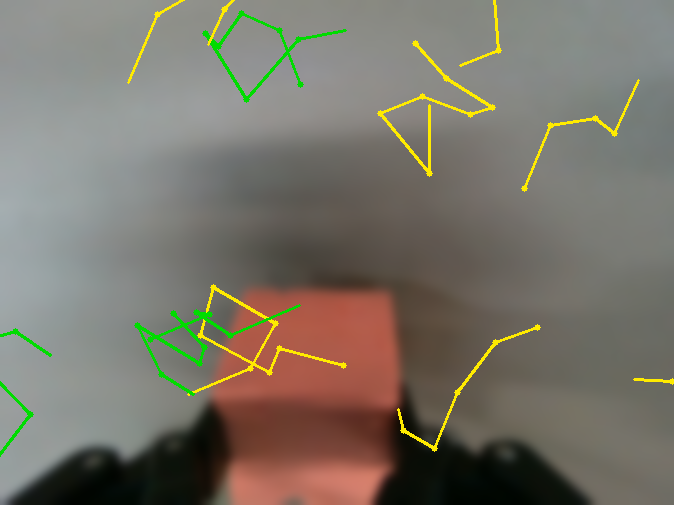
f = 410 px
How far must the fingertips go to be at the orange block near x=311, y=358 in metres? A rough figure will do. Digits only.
0.04
